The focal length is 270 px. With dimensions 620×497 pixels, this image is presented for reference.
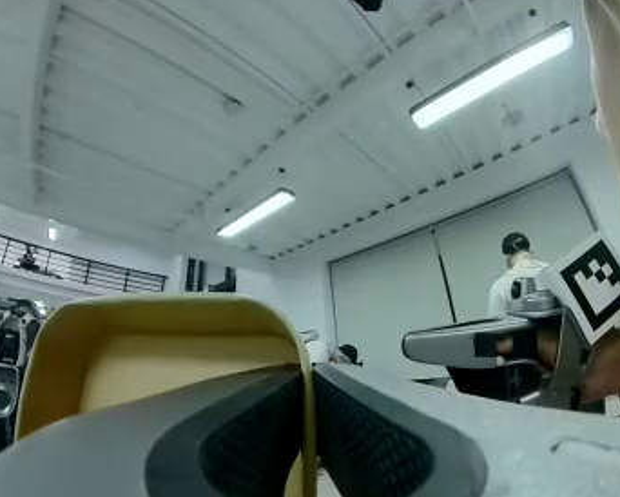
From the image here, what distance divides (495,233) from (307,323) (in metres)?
3.124

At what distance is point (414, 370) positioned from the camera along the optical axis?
335.3cm

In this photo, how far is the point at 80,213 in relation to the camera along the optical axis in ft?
9.933

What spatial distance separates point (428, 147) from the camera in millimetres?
2646

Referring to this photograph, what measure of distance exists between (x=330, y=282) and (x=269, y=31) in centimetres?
370.0

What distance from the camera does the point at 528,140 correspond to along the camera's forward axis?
8.295ft

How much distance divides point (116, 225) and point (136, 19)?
116.77 inches

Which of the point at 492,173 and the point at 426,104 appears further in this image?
the point at 492,173

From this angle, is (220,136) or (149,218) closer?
(220,136)

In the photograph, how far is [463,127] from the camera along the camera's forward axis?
236.8cm

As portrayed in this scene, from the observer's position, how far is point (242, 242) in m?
4.579

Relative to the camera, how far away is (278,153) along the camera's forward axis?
2394 millimetres

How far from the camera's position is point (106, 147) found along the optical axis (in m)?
2.205

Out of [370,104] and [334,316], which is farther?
[334,316]

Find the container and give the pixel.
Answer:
(156,352)

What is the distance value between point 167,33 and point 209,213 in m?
2.241

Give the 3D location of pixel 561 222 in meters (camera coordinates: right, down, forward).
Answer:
(2.899, -0.248, 2.504)

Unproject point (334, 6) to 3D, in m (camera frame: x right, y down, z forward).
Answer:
(0.148, -1.475, 1.314)
